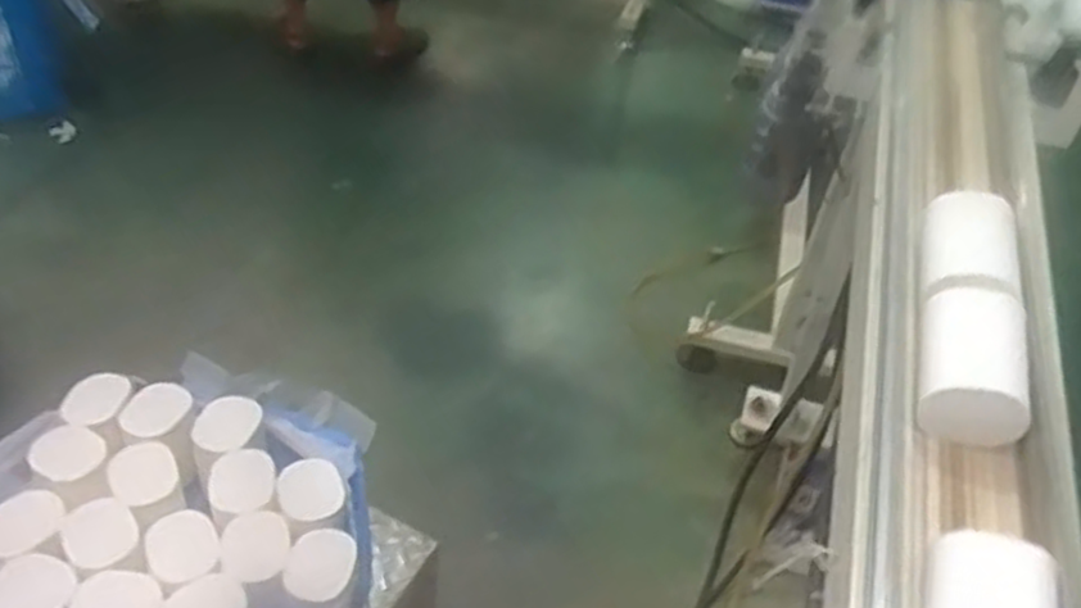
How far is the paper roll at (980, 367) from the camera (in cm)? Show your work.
Edge pixels: (973, 287), (973, 446)
Actual size: about 15.7 cm
Size in the image = 446 - 287 = 159 px
Focal length: about 930 px
Depth = focal length * actual size / size in the image = 930 * 15.7 / 159 = 91.8 cm
